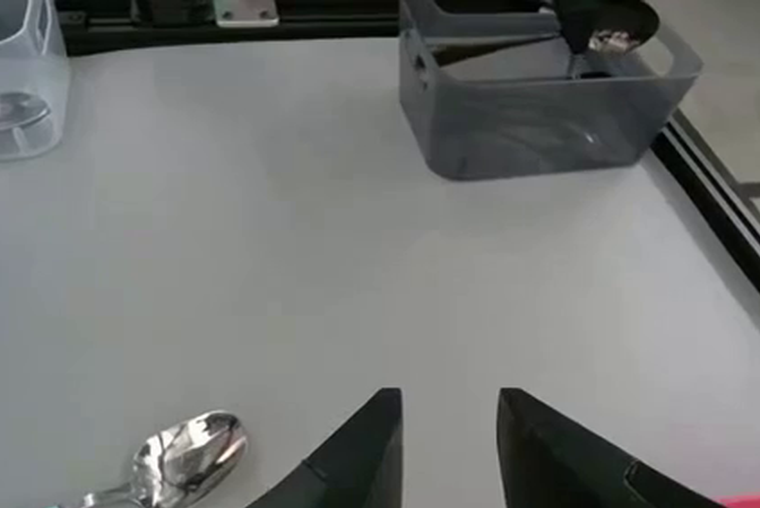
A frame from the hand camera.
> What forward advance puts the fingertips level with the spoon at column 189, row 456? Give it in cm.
13.6 cm
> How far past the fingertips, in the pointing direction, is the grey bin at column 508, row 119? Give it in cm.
31.4 cm
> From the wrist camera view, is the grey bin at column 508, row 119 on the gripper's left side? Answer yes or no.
no
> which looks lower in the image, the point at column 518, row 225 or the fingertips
the fingertips
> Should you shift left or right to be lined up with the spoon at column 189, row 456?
left
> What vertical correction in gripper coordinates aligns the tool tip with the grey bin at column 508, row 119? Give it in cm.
up 4.3 cm
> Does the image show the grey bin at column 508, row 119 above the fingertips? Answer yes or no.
yes
